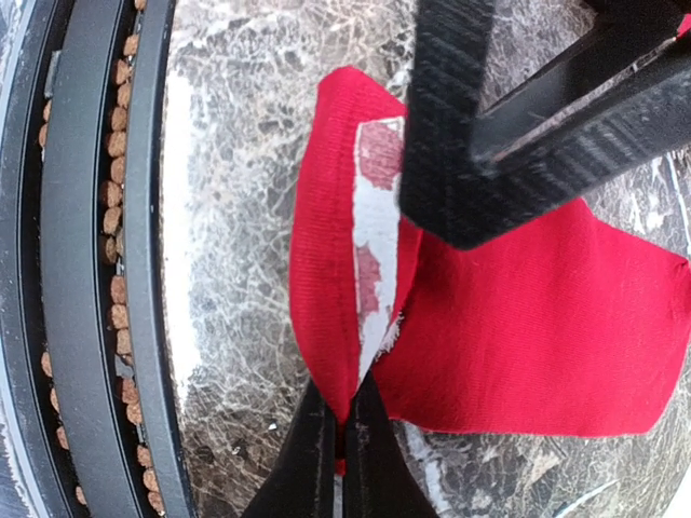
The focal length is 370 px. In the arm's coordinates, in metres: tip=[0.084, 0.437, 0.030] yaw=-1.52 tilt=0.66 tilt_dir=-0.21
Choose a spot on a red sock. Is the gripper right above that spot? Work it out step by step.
Red sock: pixel (551, 329)
Where the gripper would land: (326, 370)
Error right in the image ≈ 0.073 m
Error up in the image ≈ 0.007 m
Image right, in the arm's axes = (cos(yaw), sin(yaw)) = (cos(-1.52), sin(-1.52)) = (0.051, -0.999)
Image up, in the arm's axes = (-sin(yaw), cos(yaw)) = (0.999, 0.051)
Move = error right · image right + error up · image up = 0.073 · (0.051, -0.999) + 0.007 · (0.999, 0.051) = (0.011, -0.073) m
Goal = tip + move = (0.084, 0.437) + (0.011, -0.073) = (0.095, 0.364) m
Distance to move = √(0.011² + (-0.073)²) = 0.074 m
Lined up (within 0.02 m)? 0.074 ≥ 0.02, so no
